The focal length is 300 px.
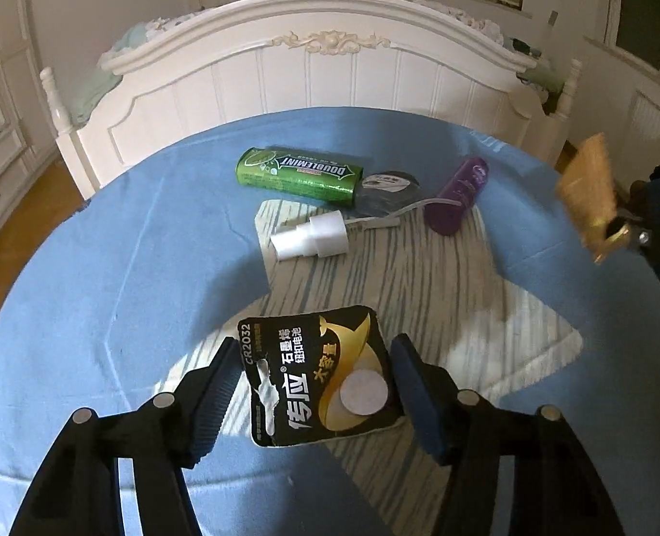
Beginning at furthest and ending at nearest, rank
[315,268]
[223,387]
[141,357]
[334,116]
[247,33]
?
[247,33]
[334,116]
[315,268]
[141,357]
[223,387]

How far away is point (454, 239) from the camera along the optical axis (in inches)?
6.60

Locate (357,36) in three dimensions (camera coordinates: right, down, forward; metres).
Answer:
(0.082, -0.621, 0.620)

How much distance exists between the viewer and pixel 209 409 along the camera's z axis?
7.7cm

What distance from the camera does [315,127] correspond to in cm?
24.1

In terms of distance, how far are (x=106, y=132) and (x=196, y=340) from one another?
1.000m

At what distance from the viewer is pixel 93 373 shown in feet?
0.339

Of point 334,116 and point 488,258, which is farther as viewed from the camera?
point 334,116

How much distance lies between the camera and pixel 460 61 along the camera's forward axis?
671 mm

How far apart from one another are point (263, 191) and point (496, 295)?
0.156 meters

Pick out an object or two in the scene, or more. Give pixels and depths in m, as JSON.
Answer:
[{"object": "purple tube", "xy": [459, 195], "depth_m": 0.161}, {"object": "blue table", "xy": [82, 294], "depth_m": 0.128}, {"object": "white bed footboard", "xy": [323, 86], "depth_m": 0.740}, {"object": "white spray cap", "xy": [311, 238], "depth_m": 0.145}, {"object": "striped light mat", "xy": [396, 284], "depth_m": 0.147}, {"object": "green Doublemint pack", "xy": [299, 173], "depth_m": 0.174}]

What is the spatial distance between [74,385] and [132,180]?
6.34 inches

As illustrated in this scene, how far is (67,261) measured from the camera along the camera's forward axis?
5.47 inches

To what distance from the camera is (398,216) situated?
174 millimetres

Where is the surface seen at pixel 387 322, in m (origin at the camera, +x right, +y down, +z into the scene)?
(0.027, 0.025, 0.134)

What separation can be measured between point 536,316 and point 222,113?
90.5cm

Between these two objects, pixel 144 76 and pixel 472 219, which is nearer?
pixel 472 219

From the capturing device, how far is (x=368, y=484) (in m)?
0.089
